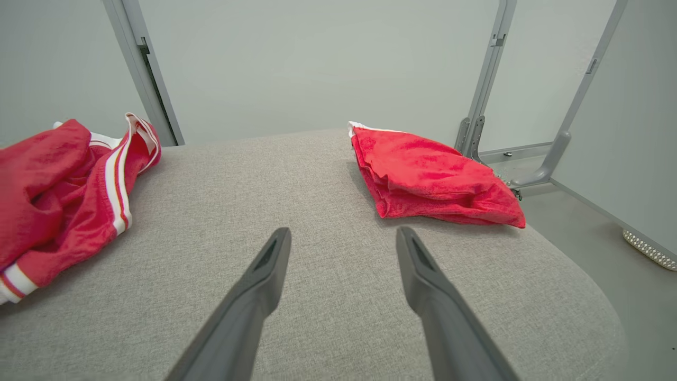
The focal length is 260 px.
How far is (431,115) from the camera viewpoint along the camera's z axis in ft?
3.059

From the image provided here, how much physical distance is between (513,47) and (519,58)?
56 millimetres

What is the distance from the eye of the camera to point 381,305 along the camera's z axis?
0.640 feet

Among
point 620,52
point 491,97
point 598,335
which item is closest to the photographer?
point 598,335

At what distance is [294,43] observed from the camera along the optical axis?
68.2cm

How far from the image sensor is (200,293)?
194 mm

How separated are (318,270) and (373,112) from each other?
29.96 inches

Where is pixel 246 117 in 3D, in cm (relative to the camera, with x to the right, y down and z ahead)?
(-26.7, -27.7, 75.2)

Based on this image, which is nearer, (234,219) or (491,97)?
(234,219)

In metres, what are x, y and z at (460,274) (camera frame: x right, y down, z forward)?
(0.105, 0.053, 0.221)

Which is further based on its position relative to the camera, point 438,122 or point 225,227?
point 438,122

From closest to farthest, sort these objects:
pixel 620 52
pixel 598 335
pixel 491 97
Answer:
pixel 598 335 → pixel 620 52 → pixel 491 97

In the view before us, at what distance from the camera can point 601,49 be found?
2.272ft

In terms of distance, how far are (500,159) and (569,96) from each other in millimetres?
368

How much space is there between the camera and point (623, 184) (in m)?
0.713

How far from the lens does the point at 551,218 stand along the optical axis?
89.8 cm

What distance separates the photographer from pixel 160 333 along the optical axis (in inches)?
6.73

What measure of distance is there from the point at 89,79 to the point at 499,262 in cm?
89.1

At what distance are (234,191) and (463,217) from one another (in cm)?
24.9

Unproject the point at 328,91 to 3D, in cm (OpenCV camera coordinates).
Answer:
(-3.1, -36.5, 78.0)

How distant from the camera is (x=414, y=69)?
0.819m

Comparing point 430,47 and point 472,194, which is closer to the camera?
point 472,194

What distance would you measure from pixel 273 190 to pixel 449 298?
25.8 centimetres
